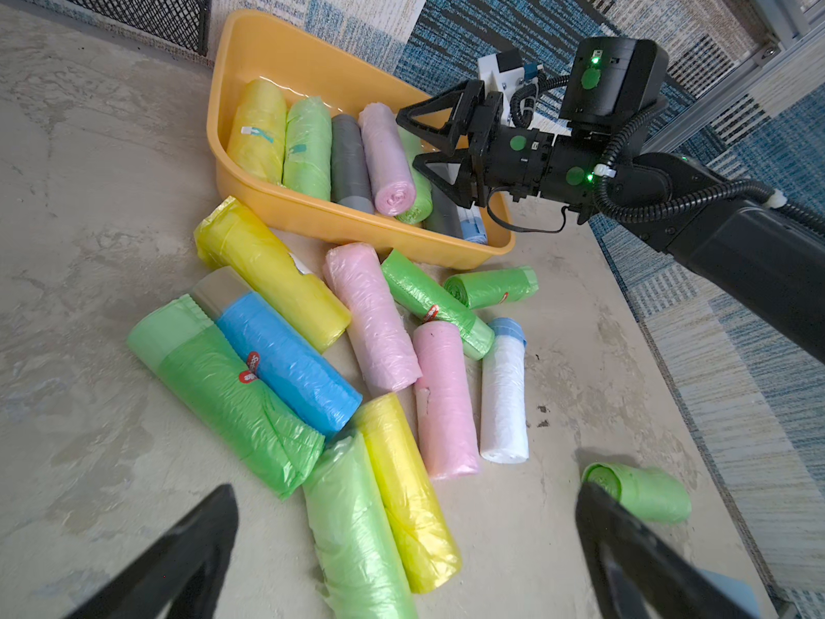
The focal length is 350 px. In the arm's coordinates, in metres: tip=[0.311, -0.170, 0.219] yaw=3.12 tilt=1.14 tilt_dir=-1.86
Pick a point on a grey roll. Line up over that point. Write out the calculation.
Grey roll: pixel (351, 161)
Spot straight below the gripper: (265, 530)
Offset right in the picture ~ 0.008 m
Offset up in the picture ~ 0.309 m
Picture right, in the arm's axes = (cos(yaw), sin(yaw)) = (cos(3.12), sin(3.12)) = (-1.000, 0.022)
Picture up, in the arm's axes = (-sin(yaw), cos(yaw)) = (-0.022, -1.000)
Move = offset right * picture right + offset up * picture up = 0.008 * (-1.000, 0.022) + 0.309 * (-0.022, -1.000) = (-0.015, -0.309) m
Goal = tip + move = (0.311, -0.170) + (-0.015, -0.309) = (0.296, -0.479) m
Length of the move = sqrt((-0.015)**2 + (-0.309)**2) = 0.309 m
Lined up to begin with (within 0.02 m)? 0.309 >= 0.02, so no
